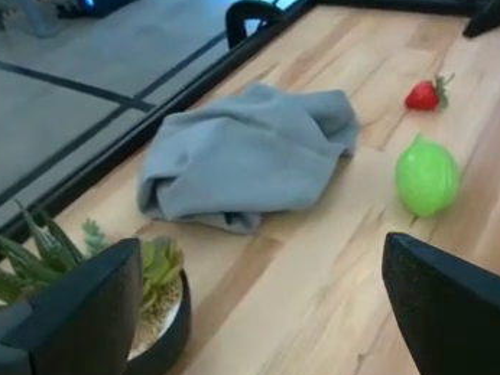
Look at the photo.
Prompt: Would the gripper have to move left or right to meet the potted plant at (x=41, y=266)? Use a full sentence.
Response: To line up with the potted plant at (x=41, y=266), the gripper must shift left.

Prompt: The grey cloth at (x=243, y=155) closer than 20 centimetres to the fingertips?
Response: no

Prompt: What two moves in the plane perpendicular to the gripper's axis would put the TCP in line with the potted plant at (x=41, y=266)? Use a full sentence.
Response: The alignment correction needed for the potted plant at (x=41, y=266) in the tool frame is 11.9 centimetres to the left and 9.5 centimetres down.

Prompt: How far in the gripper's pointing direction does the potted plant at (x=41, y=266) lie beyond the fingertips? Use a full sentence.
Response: The approach-axis offset between the TCP and the potted plant at (x=41, y=266) is 15.3 centimetres.

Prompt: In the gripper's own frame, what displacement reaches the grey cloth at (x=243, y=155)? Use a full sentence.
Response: Measured from the fingertips in the gripper's own frame, the grey cloth at (x=243, y=155) lies 1.2 centimetres to the right, 7.3 centimetres down and 30.9 centimetres forward.

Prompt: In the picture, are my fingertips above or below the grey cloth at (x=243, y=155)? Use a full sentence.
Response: In the picture, the fingertips are below the grey cloth at (x=243, y=155).

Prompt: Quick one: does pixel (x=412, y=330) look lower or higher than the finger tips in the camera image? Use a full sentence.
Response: In the camera image, pixel (x=412, y=330) appears lower than the finger tips.

